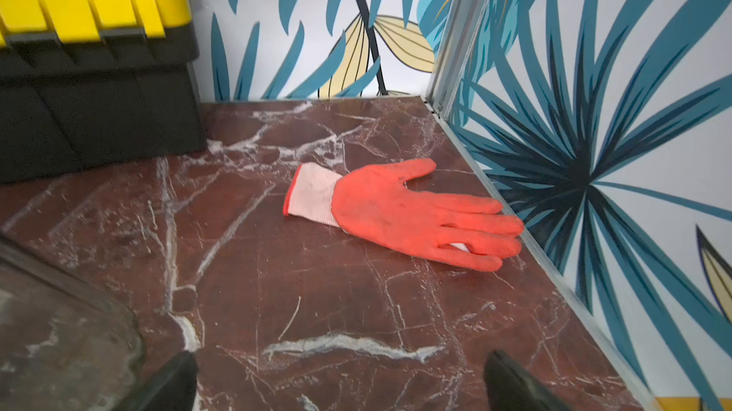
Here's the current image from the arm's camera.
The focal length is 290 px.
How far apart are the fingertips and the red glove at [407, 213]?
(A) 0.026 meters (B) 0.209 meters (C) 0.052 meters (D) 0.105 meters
B
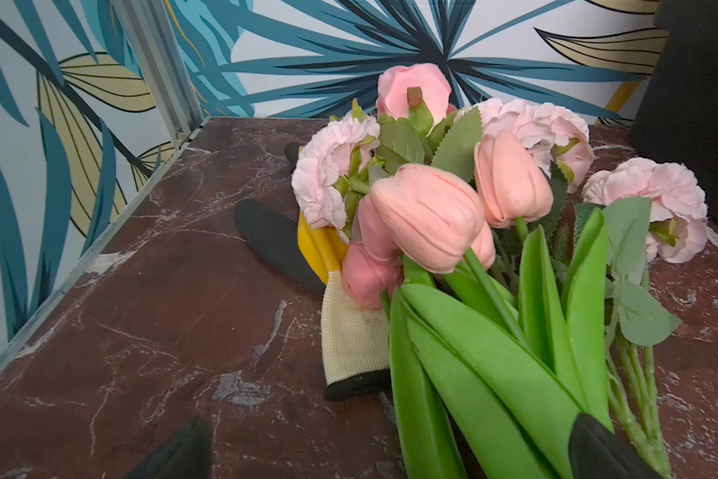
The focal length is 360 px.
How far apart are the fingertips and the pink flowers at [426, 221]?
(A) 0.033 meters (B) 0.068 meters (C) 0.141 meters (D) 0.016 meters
B
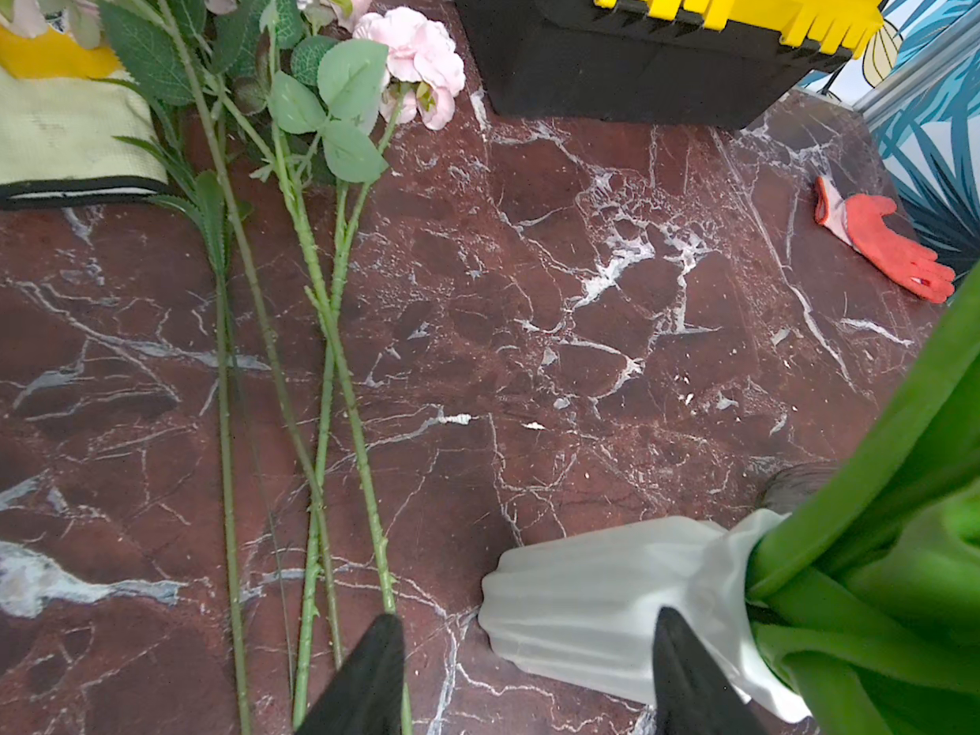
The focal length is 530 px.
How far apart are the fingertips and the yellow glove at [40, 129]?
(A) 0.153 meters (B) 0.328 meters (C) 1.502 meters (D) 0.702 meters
B
